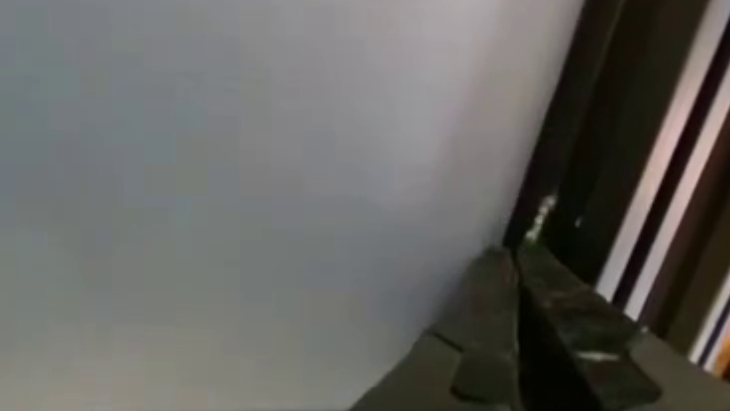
Compare the spot at <210, 232> with the spot at <667, 168>: which one is closer to the camera? Use a full sentence.
Between the spot at <210, 232> and the spot at <667, 168>, the one that comes first in depth is the spot at <210, 232>.
Pick the farther one: the spot at <559, 352> or the spot at <615, 126>. Use a full sentence.
As for the spot at <559, 352> and the spot at <615, 126>, the farther away is the spot at <615, 126>.
the depth at the spot at <523, 102>? (in millimetres) Use a full sentence.
The distance between the lens and the spot at <523, 102> is 101 millimeters.
Estimate the distance from the camera to the spot at <304, 256>. (in millimetres) Tell me briefly.
The depth of the spot at <304, 256> is 90 millimeters.
Quick one: depth of the spot at <521, 270>? (in millimetres) Tell me briefly.
The spot at <521, 270> sits 90 millimeters from the camera.
